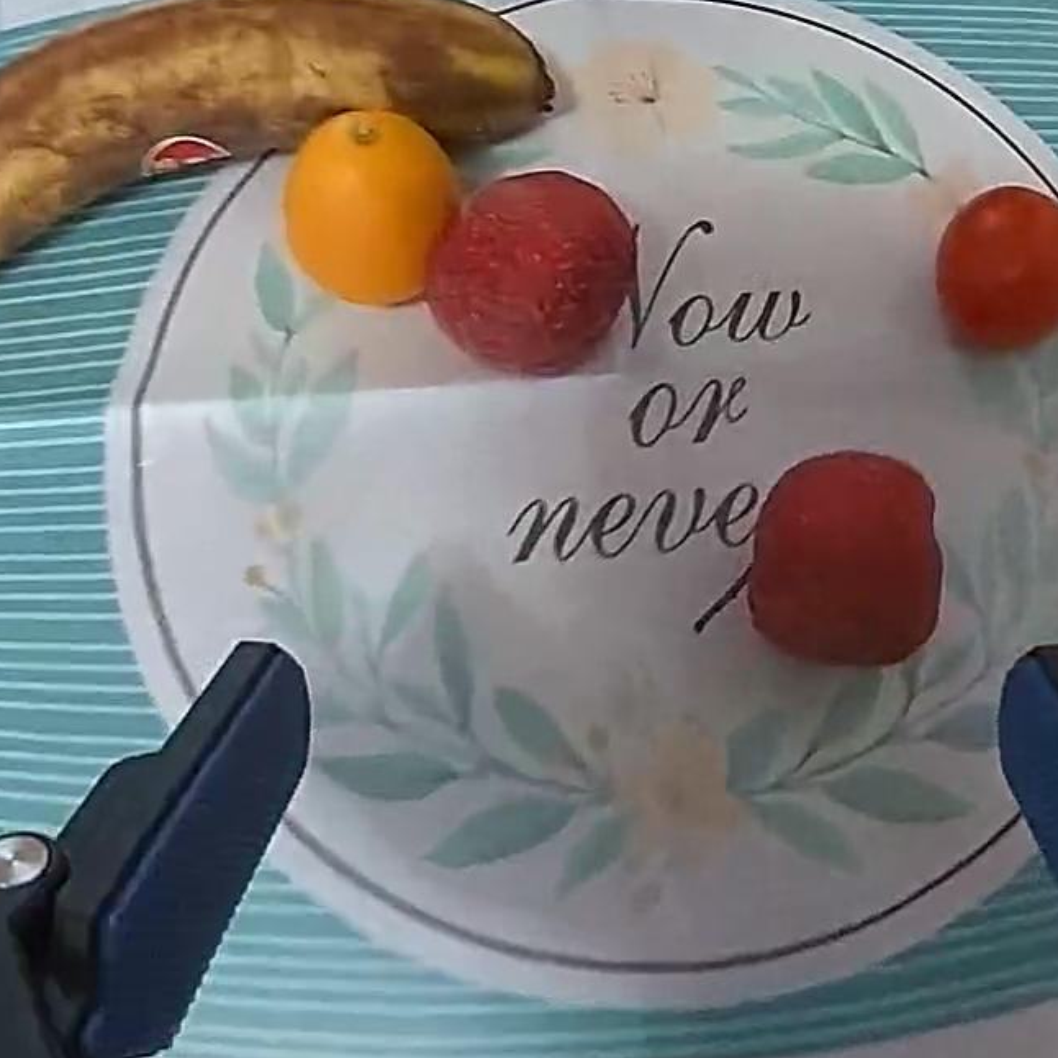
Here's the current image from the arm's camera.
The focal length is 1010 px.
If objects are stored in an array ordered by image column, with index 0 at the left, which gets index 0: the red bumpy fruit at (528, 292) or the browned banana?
The browned banana.

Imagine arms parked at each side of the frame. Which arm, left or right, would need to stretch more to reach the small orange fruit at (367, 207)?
Right.

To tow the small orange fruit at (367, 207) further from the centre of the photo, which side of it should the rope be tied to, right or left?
Left.

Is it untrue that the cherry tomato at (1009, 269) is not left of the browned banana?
No.

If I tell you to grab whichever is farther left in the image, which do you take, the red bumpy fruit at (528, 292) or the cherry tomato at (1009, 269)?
The red bumpy fruit.

